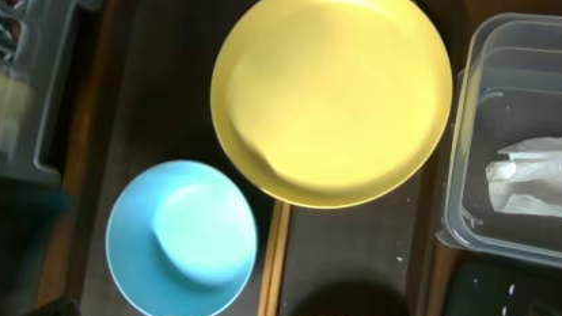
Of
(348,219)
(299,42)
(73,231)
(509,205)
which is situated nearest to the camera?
(509,205)

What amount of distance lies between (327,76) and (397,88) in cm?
5.6

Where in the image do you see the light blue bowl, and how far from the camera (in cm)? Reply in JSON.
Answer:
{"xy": [183, 240], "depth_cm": 36.9}

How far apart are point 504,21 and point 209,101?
0.24m

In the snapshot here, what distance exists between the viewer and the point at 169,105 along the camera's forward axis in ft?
1.29

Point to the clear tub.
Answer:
(475,139)

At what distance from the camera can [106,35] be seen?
0.42 m

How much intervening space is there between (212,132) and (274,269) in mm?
127

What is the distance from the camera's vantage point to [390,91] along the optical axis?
1.142 feet

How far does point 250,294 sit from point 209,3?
25.5cm

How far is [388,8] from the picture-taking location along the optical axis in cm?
35.1

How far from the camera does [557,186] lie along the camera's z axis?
0.978ft

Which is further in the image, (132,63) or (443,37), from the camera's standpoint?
(132,63)

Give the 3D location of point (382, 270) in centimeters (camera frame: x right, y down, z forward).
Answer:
(7.8, 8.7, 33.4)

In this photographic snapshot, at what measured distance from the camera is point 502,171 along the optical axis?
303 millimetres

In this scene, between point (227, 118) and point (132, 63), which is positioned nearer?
point (227, 118)

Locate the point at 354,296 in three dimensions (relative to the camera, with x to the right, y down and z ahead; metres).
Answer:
(0.058, 0.107, 0.336)

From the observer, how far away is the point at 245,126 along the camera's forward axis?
370 millimetres

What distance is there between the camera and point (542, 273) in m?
0.31

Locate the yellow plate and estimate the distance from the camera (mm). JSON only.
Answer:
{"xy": [333, 88], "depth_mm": 360}
